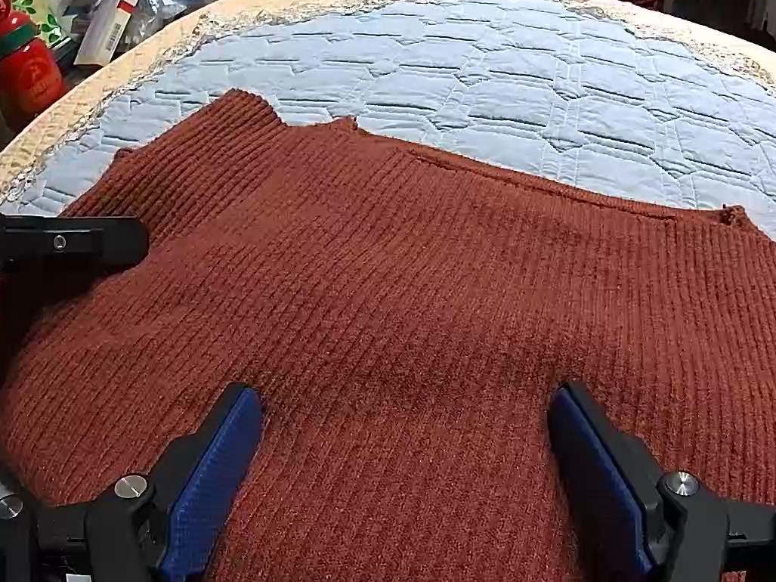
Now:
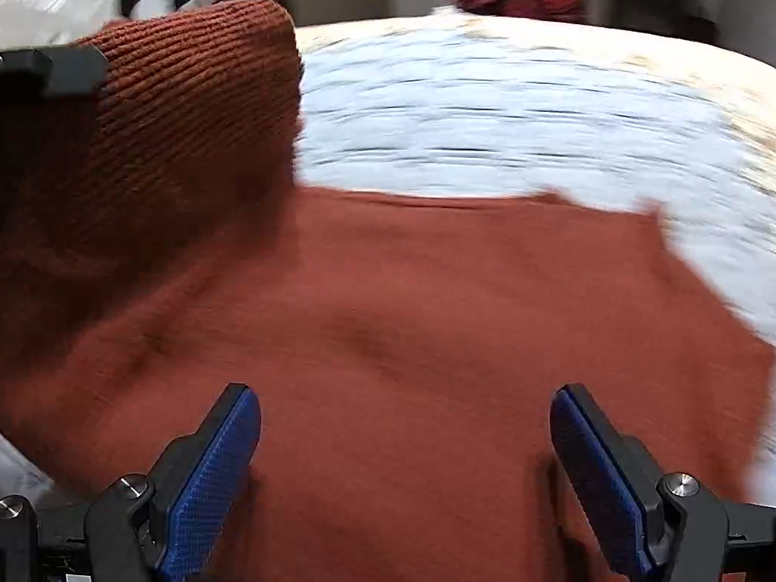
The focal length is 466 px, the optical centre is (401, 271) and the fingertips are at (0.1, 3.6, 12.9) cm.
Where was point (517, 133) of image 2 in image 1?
[662, 129]
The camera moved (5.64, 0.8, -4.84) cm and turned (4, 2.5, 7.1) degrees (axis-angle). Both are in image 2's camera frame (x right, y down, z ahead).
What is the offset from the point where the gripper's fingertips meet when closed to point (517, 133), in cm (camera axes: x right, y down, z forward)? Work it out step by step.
Same point in image 1: (662, 129)
Lens distortion: too large to triangulate
Depth ≈ 29.1 cm
Right of the camera ≈ 7.7 cm
Down from the camera ≈ -9.1 cm
Offset = (right, down, depth) − fingertips = (7.7, -9.1, 29.1) − (0.1, 3.6, 12.9) = (7.6, -12.7, 16.2) cm
Between the fingers? no
